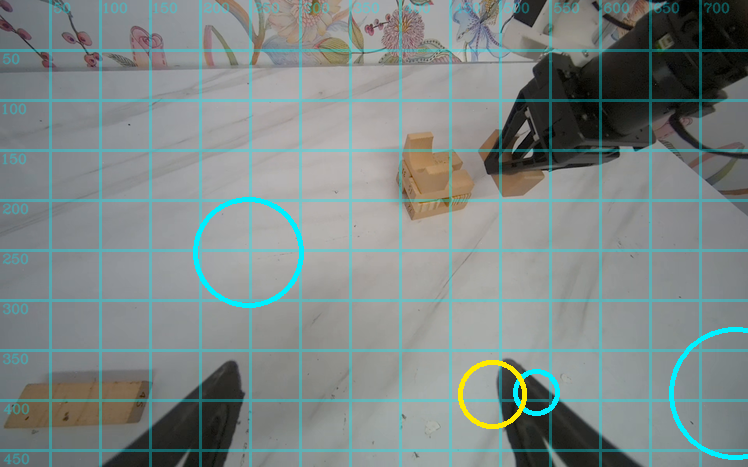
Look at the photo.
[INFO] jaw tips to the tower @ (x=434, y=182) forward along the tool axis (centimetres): 21
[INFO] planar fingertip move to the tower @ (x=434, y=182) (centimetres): right by 7, then up by 0
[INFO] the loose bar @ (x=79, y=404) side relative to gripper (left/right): left
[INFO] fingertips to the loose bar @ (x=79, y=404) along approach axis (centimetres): 5
